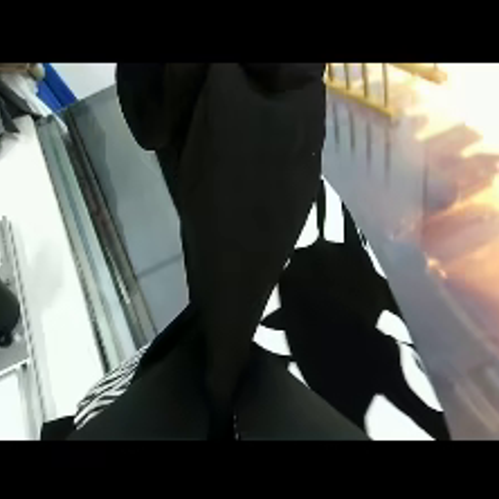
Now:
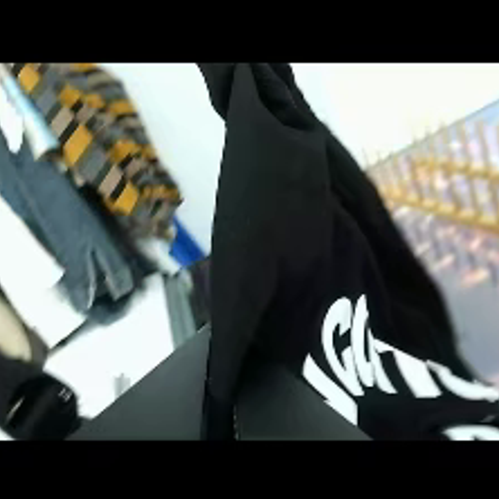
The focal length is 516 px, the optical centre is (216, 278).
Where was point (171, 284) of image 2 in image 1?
[44, 128]
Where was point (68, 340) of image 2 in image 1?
out of view
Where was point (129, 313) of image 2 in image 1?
[1, 158]
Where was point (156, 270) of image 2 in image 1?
[26, 113]
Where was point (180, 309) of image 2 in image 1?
[59, 158]
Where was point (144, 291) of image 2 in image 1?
[16, 135]
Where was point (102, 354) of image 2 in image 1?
out of view
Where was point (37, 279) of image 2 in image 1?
out of view
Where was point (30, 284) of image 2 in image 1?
out of view
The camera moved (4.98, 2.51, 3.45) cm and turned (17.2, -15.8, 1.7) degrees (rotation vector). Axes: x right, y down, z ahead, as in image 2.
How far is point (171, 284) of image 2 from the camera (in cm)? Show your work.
In image 1: (44, 128)
Lens distortion: small
Without the rotation = (44, 128) rotated by (-17.2, 15.8, -1.7) degrees = (195, 294)
Shift in x = 195 - 171 = 24 px
Pixels from centre = 195 - 216 = -21 px
Depth = (focal length * move right - pixels from centre * move ahead) / shift = (516 * 4.98 - (-21) * 3.45) / 24 = (2569.68 - (-72.45)) / 24 = 2642.13 / 24 = 110.1 cm
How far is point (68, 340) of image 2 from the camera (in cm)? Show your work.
In image 1: out of view, so can't triangulate
Estimated depth: about 107.9 cm
